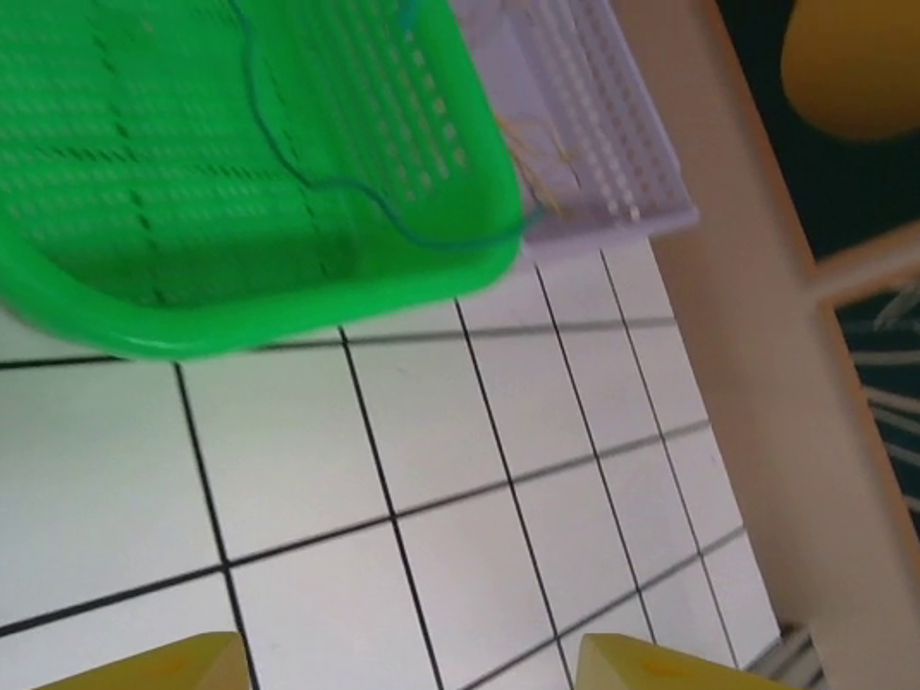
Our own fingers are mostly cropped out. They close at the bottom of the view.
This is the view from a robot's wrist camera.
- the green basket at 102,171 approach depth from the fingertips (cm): 26.0
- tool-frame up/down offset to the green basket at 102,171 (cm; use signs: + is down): -3.5
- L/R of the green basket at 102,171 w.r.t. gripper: left
